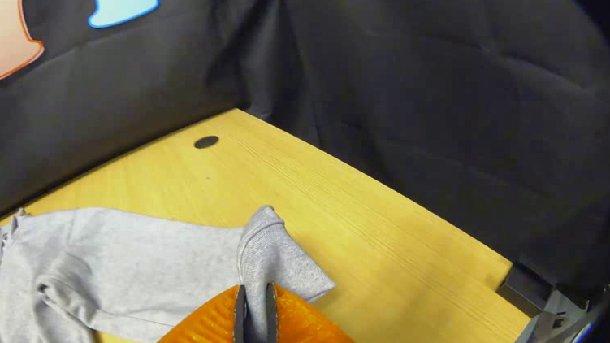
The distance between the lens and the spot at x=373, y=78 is 66 cm.
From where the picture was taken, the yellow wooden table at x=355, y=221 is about 30 cm away.
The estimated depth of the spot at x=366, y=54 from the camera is 63 cm.
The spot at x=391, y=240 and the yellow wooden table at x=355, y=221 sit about 5 cm from each other.
